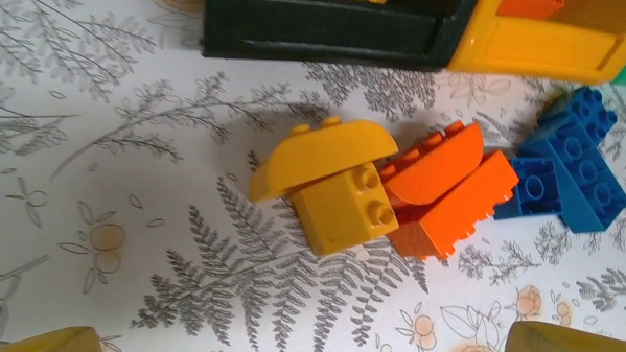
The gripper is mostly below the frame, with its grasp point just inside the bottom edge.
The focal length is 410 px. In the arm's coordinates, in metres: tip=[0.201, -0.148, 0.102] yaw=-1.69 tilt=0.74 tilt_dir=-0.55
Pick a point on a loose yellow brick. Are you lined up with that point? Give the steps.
Loose yellow brick: pixel (347, 208)
Going straight down, the gripper lands at: (228, 314)
Error right in the image ≈ 0.045 m
Error up in the image ≈ 0.044 m
Image right, in the arm's axes = (cos(yaw), sin(yaw)) = (cos(-1.69), sin(-1.69)) = (-0.119, -0.993)
Image up, in the arm's axes = (-sin(yaw), cos(yaw)) = (0.993, -0.119)
Move = error right × image right + error up × image up = 0.045 × (-0.119, -0.993) + 0.044 × (0.993, -0.119) = (0.038, -0.050) m
New position = tip + move = (0.201, -0.148) + (0.038, -0.050) = (0.239, -0.198) m
Length of the move = √(0.038² + (-0.050)²) = 0.063 m
Lined up (within 0.02 m)? 0.063 ≥ 0.02, so no
